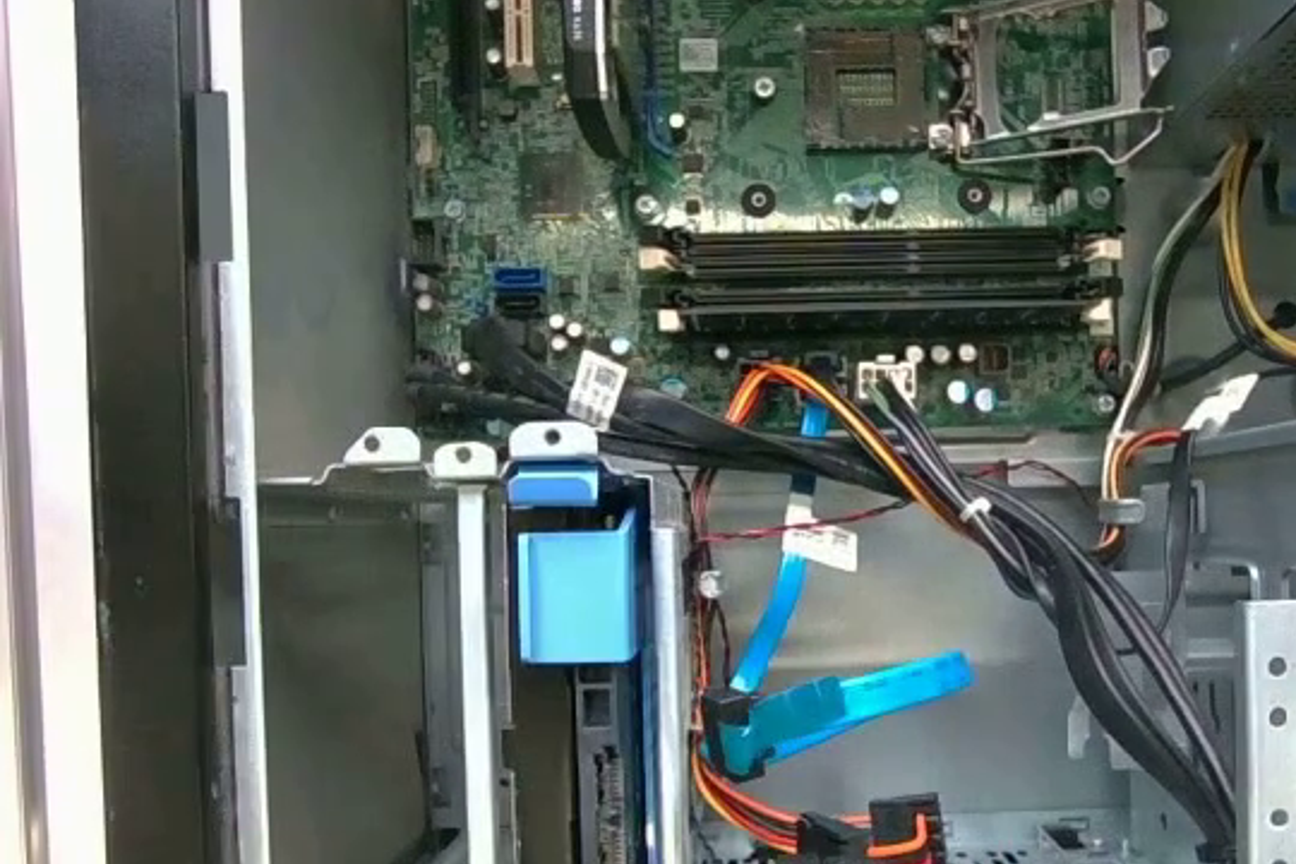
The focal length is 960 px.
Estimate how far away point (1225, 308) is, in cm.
30.9
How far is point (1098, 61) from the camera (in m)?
0.326
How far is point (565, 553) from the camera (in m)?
0.189
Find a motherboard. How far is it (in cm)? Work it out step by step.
Position in the image: (685, 164)
Endpoints: (411, 188), (1117, 188)
Size in pixels = 1117 − 411 = 706 px
True size ≈ 24.4 cm
Distance = focal length × true size ÷ size in pixels = 960 × 24.4 ÷ 706 = 33.2 cm
